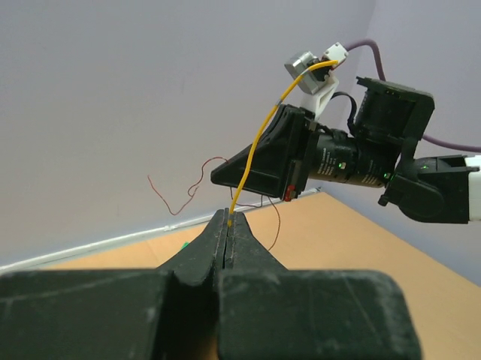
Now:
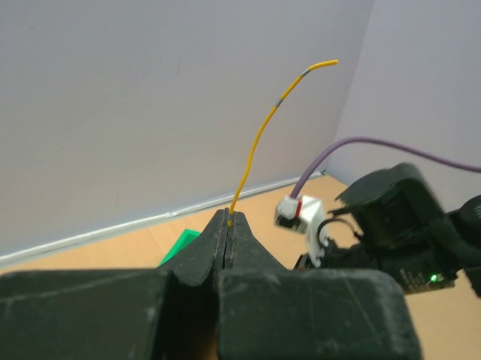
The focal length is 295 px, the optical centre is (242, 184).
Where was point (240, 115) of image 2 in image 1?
[240, 133]
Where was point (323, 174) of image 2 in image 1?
[319, 190]
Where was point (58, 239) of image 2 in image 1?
[58, 250]
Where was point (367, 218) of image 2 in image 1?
moved
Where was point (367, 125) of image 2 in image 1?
hidden
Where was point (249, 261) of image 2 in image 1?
on the gripper
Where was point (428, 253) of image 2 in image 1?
moved
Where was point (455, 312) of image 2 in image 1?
[446, 328]
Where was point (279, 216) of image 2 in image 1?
moved
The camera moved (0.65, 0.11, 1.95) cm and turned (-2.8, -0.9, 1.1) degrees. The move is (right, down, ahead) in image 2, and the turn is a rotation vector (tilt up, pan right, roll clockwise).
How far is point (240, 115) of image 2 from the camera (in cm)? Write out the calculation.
Same point in image 1: (240, 133)
Lens distortion: small
Without the rotation = (240, 133) rotated by (2.8, 0.9, -1.1) degrees = (244, 118)
Shift in x = 244 − 240 = 4 px, too small to triangulate
Depth ≈ 68.1 cm
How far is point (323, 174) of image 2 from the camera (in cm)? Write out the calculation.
Same point in image 1: (319, 190)
Lens distortion: small
Without the rotation = (319, 190) rotated by (2.8, 0.9, -1.1) degrees = (324, 174)
Shift in x = 324 − 323 = 1 px, too small to triangulate
Depth ≈ 97.7 cm
